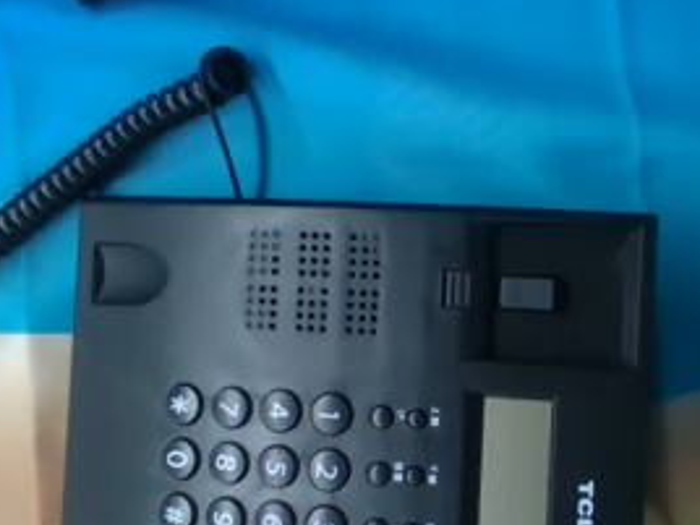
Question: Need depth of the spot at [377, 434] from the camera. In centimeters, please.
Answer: 37.9

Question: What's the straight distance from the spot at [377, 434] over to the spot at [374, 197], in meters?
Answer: 0.091

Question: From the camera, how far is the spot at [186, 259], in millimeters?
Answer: 409

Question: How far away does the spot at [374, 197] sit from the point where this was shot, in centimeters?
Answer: 42.4

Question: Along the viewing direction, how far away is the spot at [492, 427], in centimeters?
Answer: 37.4

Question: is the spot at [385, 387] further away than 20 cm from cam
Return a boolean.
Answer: true

